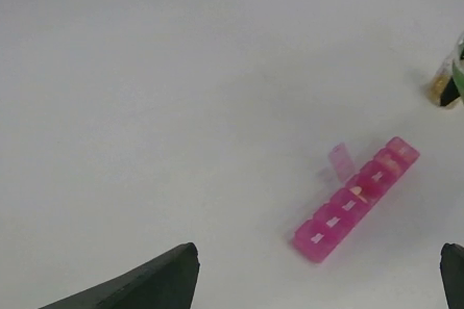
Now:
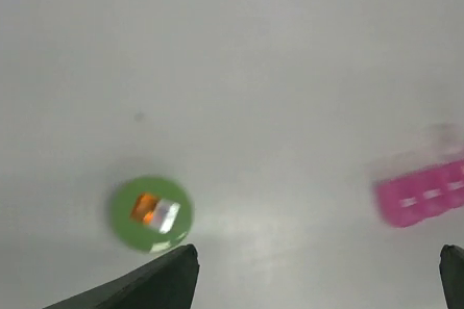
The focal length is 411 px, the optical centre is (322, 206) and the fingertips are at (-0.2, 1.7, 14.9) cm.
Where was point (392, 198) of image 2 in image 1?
[305, 239]
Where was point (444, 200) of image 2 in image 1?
[347, 219]
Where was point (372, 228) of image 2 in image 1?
[299, 271]
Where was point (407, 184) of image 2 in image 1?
[312, 223]
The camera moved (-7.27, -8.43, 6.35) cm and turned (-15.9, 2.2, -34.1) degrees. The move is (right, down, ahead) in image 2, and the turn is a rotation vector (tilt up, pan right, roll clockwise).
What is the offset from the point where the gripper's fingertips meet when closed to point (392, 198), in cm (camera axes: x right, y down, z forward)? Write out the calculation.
In image 1: (305, 239)
Lens distortion: small
With the camera's turn undone = (305, 239) rotated by (15.9, -2.2, 34.1) degrees = (307, 110)
Parallax in y = 110 - 198 = -88 px
Pixels from centre = 110 - 206 = -96 px
Depth = (focal length · move down - pixels from centre · move ahead) / parallax = (411 · (-8.43) - (-96) · 6.35) / (-88) = (-3464.73 - (-609.6)) / (-88) = -2855.13 / (-88) = 32.4 cm
Right of the camera = (x - centre x) · depth / focal length = (392 - 322) · 32.4 / 411 = 5.5 cm
Down from the camera = (y - centre y) · depth / focal length = (198 - 206) · 32.4 / 411 = -0.6 cm
From the fingertips = (right, down, depth) - fingertips = (5.5, -0.6, 32.4) - (-0.2, 1.7, 14.9) = (5.7, -2.3, 17.5) cm
Between the fingers? no
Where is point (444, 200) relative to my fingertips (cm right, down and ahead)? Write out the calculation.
In image 1: (347, 219)
Lens distortion: small
With the camera's turn undone = (347, 219) rotated by (15.9, -2.2, 34.1) degrees = (354, 117)
Parallax in x = 354 - 444 = -90 px
Pixels from centre = 354 - 322 = 32 px
Depth = (focal length · move right - pixels from centre · move ahead) / parallax = (411 · (-7.27) - 32 · 6.35) / (-90) = (-2987.97 - 203.2) / (-90) = -3191.17 / (-90) = 35.5 cm
Right of the camera = (x - centre x) · depth / focal length = (444 - 322) · 35.5 / 411 = 10.5 cm
Down from the camera = (y - centre y) · depth / focal length = (200 - 206) · 35.5 / 411 = -0.5 cm
From the fingertips = (right, down, depth) - fingertips = (10.5, -0.5, 35.5) - (-0.2, 1.7, 14.9) = (10.7, -2.2, 20.6) cm
Between the fingers? no
